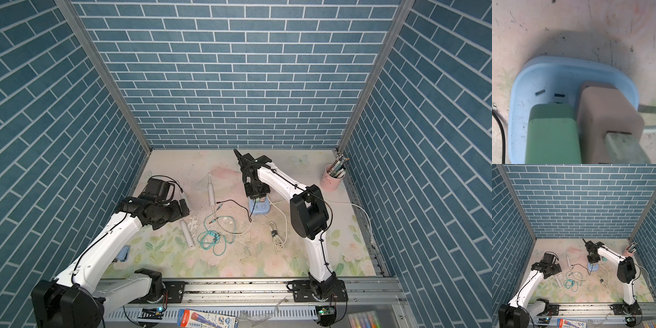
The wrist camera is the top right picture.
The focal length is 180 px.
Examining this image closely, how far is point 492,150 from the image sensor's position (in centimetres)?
17.1

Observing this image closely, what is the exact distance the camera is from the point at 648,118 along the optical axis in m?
0.180

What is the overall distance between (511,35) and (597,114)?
0.093 meters

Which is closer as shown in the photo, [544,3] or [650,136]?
[544,3]

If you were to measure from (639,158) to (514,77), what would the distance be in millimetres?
111

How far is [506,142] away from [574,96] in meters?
0.092

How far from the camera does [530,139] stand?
84 mm

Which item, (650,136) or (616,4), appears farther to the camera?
(650,136)

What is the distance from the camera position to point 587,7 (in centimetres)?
14.3

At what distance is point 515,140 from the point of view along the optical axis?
13.1 cm

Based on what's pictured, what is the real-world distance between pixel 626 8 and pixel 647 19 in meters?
0.019

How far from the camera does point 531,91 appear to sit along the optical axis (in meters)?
0.125

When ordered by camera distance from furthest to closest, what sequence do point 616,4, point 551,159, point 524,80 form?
point 616,4 → point 524,80 → point 551,159

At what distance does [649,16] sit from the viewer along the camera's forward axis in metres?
0.151

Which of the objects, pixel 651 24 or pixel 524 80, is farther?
pixel 651 24

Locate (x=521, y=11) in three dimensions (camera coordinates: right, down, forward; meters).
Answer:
(-0.042, -0.051, 0.137)

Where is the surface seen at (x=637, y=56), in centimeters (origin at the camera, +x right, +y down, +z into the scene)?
(5.2, -2.0, 15.9)

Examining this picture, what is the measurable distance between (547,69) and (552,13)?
46mm

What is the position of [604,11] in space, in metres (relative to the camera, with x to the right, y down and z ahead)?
(0.023, -0.051, 0.146)

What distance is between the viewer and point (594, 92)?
115 millimetres

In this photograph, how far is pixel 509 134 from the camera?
130mm

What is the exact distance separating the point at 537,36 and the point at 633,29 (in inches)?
3.06

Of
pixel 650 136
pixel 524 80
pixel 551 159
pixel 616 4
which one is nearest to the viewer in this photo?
pixel 551 159
